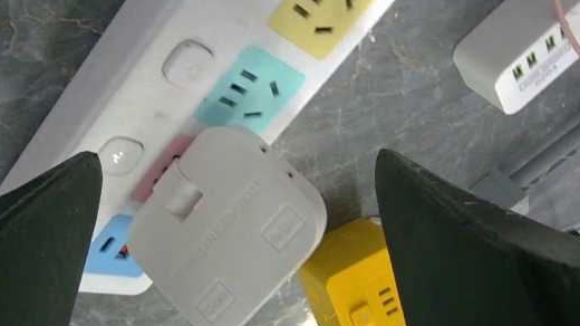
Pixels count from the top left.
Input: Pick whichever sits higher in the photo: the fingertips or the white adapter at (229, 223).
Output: the fingertips
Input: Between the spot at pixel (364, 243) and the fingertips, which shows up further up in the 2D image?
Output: the fingertips
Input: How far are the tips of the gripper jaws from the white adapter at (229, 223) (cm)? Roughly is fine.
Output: 3 cm
